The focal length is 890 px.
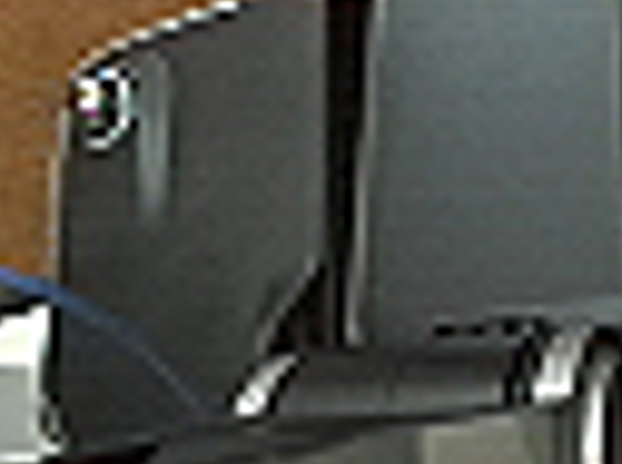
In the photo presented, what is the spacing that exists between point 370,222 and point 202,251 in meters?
0.110

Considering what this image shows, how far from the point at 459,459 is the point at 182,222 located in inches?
13.71

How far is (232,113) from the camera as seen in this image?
58.9 cm

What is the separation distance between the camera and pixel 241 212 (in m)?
0.570

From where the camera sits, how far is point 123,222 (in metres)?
0.628

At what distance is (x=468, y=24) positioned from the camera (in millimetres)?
532

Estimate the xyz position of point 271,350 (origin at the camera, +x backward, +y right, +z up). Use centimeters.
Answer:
(-53.6, -2.1, -6.9)

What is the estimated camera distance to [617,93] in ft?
1.508

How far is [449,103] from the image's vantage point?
0.530 m

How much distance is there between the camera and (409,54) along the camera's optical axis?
553 mm

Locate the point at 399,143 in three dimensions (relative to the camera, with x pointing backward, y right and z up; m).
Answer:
(-0.545, 0.055, 0.054)

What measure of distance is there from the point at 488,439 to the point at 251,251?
0.286 m

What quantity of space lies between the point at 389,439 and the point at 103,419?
390 mm

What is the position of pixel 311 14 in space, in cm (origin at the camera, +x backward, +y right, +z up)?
(-56.4, 0.2, 13.5)

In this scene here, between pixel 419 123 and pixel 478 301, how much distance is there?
4.74 inches

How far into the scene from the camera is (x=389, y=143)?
549 mm

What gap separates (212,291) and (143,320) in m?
0.058

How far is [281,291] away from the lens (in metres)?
0.542
